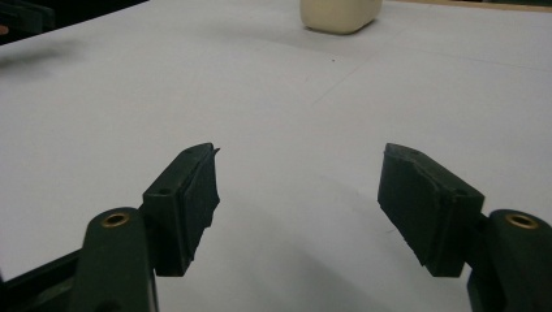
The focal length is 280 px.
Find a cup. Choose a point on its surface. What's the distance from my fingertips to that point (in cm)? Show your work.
Where the fingertips would meet: at (297, 172), depth ≈ 11.2 cm
Cup: at (339, 14), depth ≈ 30.7 cm
Ahead = object depth - fingertip depth = 30.7 - 11.2 = 19.5 cm
Right of the fingertips ≈ 6.0 cm
Down from the fingertips ≈ -16.0 cm
Total distance = √(ahead² + right² + down²) = √(19.5² + 6.0² + (-16.0)²) = 25.9 cm
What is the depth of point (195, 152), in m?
0.092
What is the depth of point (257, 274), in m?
0.127
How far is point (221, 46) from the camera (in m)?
0.341
